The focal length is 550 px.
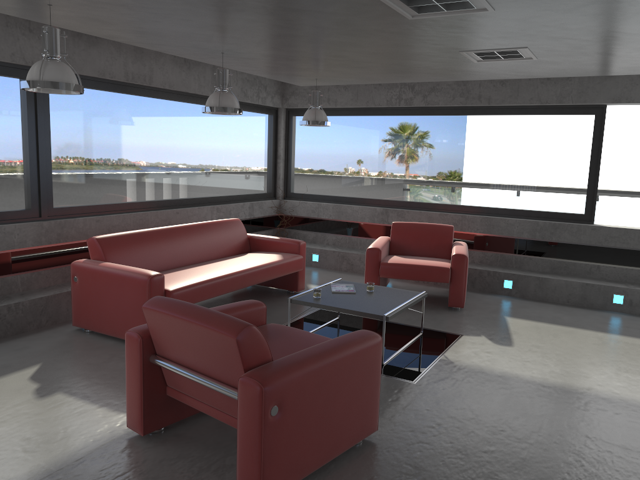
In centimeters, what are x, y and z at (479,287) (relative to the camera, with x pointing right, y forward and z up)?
(212, 737, -63)

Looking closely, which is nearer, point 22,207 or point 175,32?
point 175,32

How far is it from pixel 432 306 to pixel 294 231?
10.7ft

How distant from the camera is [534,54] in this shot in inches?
189

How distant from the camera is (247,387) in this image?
8.58ft

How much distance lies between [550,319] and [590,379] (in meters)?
1.74

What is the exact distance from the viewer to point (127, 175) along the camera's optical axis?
6.57m

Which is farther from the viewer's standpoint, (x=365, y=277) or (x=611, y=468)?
(x=365, y=277)

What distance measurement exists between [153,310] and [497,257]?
563 centimetres

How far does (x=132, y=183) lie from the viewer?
6.64 m

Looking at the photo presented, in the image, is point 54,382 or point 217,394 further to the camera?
point 54,382

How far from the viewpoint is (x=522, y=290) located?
7.11 metres

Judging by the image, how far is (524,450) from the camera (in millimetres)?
3331

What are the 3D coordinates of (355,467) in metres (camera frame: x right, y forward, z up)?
(0.20, 3.09, -1.27)

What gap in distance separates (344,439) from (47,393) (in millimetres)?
2181

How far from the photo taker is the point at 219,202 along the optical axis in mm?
7968

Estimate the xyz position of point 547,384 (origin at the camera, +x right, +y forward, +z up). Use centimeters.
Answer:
(178, 434, -113)

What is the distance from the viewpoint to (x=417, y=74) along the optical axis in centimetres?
612

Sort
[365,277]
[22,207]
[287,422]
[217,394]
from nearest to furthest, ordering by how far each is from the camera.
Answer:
[287,422], [217,394], [22,207], [365,277]

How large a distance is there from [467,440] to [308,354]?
1.28 meters

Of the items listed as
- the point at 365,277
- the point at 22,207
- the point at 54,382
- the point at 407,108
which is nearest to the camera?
the point at 54,382

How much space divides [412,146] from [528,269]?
2.40 meters

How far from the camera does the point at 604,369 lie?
185 inches
